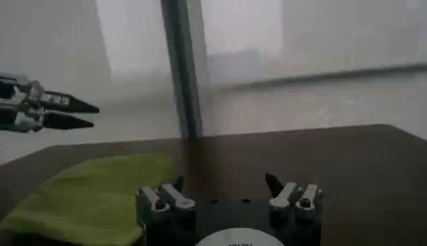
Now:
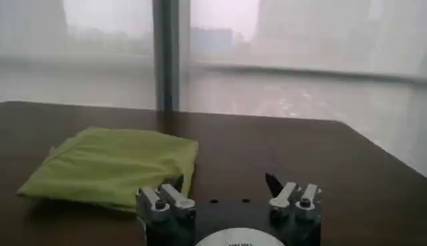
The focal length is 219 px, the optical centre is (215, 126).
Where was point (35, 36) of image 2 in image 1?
[70, 85]
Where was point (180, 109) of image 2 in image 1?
[205, 135]
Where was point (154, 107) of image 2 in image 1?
[178, 136]
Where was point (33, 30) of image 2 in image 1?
[68, 80]
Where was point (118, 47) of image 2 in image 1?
[139, 82]
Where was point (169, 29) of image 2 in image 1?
[184, 57]
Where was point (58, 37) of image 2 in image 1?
[88, 82]
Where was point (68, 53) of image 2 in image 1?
[97, 95]
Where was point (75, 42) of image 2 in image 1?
[102, 84]
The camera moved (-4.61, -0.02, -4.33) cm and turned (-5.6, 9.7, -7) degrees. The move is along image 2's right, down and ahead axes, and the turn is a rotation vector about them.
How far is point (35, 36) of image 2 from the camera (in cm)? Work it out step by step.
In image 1: (70, 85)
Lens distortion: small
Corrected for the turn = (70, 85) rotated by (5.6, -9.7, 7) degrees = (13, 31)
Disparity in x = 13 - 35 = -22 px
Pixels from centre = 13 - 215 = -202 px
Depth = (focal length · move right - pixels from centre · move ahead) / disparity = (219 · (-4.61) - (-202) · (-4.33)) / (-22) = (-1009.59 - 874.66) / (-22) = -1884.25 / (-22) = 85.6 cm
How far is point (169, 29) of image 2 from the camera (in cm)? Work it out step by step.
In image 1: (184, 57)
Lens distortion: small
Corrected for the turn = (184, 57) rotated by (5.6, -9.7, 7) degrees = (154, 24)
Disparity in x = 154 - 169 = -15 px
Pixels from centre = 154 - 215 = -61 px
Depth = (focal length · move right - pixels from centre · move ahead) / disparity = (219 · (-4.61) - (-61) · (-4.33)) / (-15) = (-1009.59 - 264.13) / (-15) = -1273.72 / (-15) = 84.9 cm
